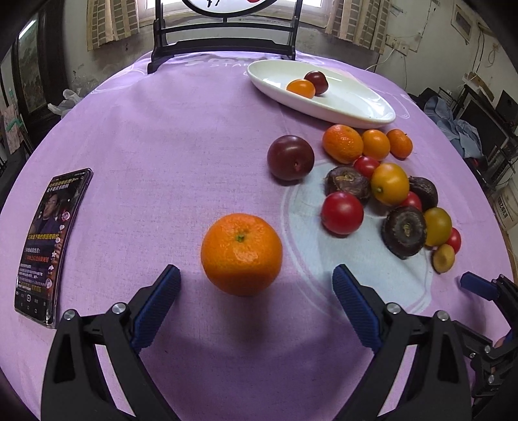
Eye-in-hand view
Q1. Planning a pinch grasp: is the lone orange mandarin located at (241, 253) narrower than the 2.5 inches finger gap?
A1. yes

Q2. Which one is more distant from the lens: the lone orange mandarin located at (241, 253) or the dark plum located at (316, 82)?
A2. dark plum

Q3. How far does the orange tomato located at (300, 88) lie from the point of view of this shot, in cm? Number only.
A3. 22.9

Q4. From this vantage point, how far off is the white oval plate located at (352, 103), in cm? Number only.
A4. 28.5

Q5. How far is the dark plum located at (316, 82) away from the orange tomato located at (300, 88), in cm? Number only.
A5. 6.4

